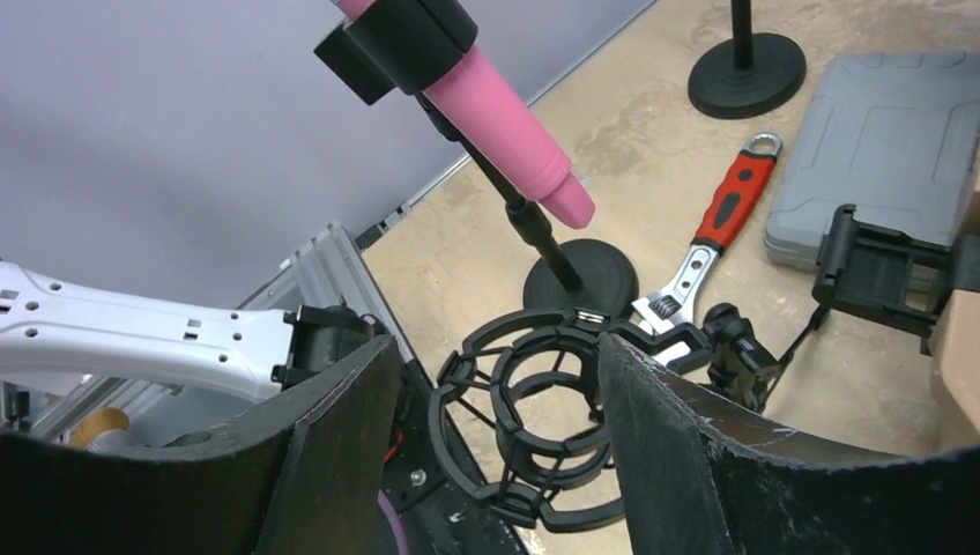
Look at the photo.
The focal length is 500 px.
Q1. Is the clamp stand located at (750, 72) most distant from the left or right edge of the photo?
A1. Left

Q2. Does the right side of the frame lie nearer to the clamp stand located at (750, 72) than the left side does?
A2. Yes

